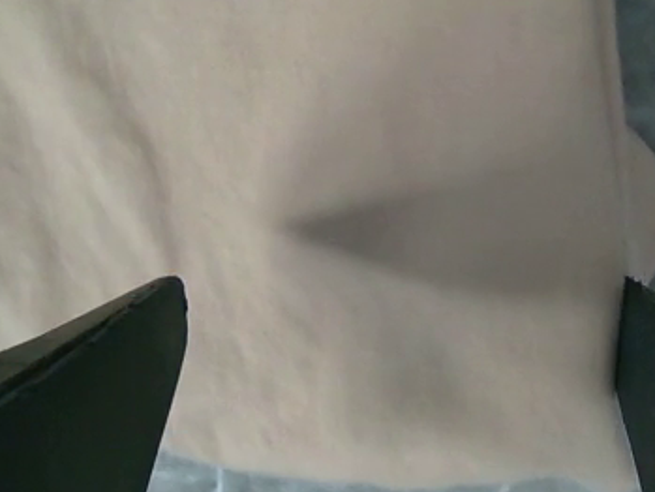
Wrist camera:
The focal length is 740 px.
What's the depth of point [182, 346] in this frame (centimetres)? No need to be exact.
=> 16 centimetres
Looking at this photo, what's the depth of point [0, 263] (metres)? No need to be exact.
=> 0.23 metres
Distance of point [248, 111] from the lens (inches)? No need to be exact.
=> 7 inches
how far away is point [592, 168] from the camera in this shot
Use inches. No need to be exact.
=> 5 inches
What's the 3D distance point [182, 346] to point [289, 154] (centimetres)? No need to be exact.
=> 5 centimetres
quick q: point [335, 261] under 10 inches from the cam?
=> yes
